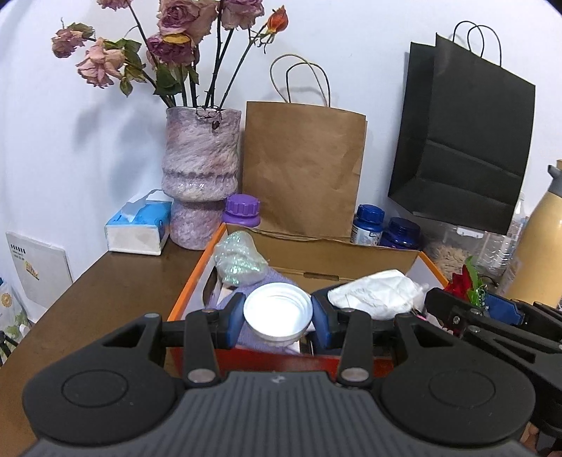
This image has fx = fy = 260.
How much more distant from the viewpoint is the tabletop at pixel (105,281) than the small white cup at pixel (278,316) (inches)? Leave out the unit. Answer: 7.6
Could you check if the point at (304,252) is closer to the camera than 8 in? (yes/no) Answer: no
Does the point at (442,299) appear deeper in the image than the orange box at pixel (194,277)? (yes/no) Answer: no
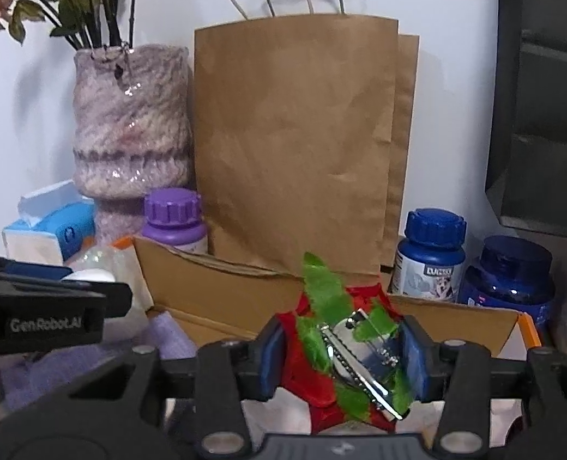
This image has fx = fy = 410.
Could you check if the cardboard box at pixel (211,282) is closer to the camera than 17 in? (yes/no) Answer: yes
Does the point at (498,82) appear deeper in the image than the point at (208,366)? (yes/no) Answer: yes
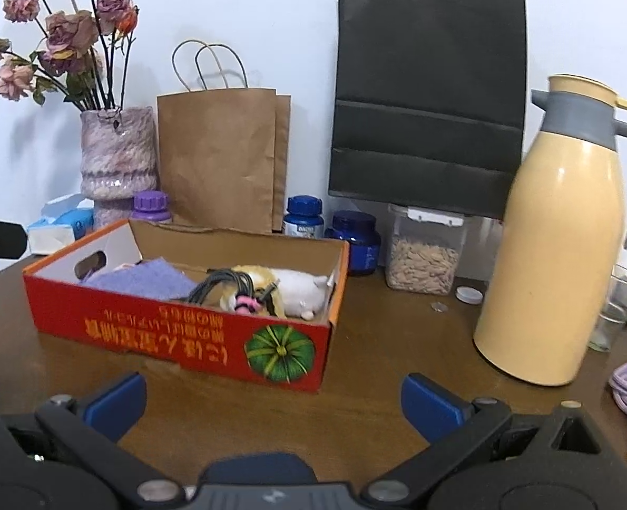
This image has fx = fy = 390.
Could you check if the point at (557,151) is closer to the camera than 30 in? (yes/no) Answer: yes
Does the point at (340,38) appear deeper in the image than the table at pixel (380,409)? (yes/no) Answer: yes
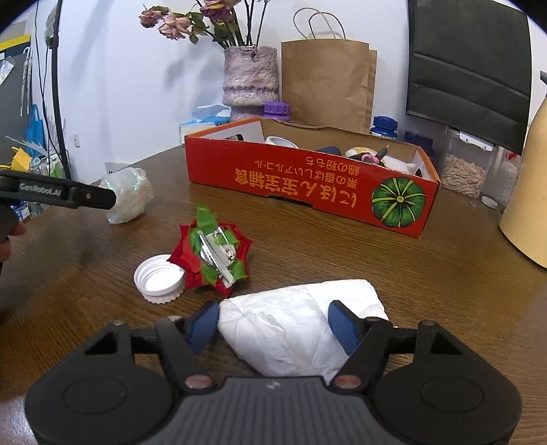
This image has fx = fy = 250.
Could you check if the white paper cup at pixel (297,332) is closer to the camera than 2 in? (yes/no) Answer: no
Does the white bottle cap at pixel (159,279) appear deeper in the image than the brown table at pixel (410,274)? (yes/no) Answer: no
